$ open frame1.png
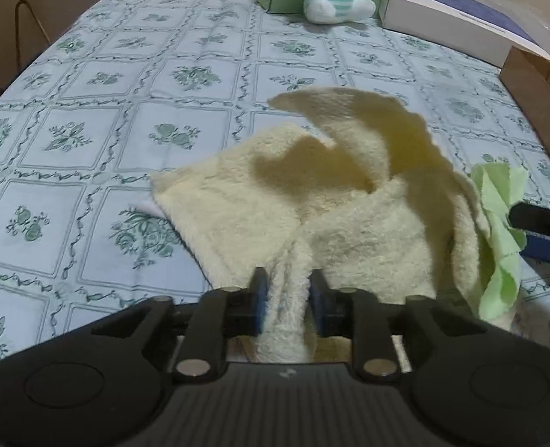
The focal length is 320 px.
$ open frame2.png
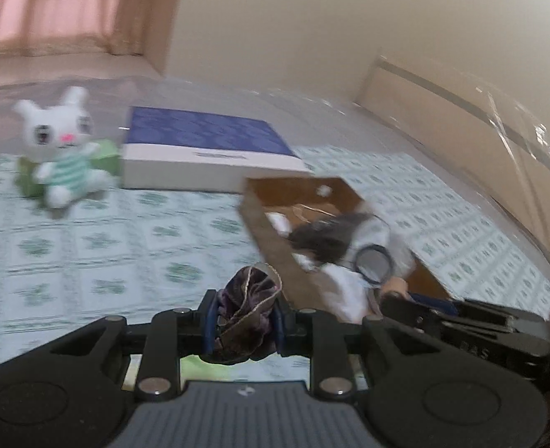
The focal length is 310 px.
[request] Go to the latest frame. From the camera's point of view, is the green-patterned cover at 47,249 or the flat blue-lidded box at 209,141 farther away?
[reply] the flat blue-lidded box
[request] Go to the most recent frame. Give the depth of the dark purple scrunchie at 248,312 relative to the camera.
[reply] ~12.1 cm
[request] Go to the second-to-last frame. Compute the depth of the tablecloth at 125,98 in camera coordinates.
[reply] ~25.7 cm
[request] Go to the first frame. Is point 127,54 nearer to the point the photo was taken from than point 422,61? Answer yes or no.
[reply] yes
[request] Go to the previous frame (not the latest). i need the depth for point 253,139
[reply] ~21.1 cm
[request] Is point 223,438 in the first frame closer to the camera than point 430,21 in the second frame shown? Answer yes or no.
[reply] yes
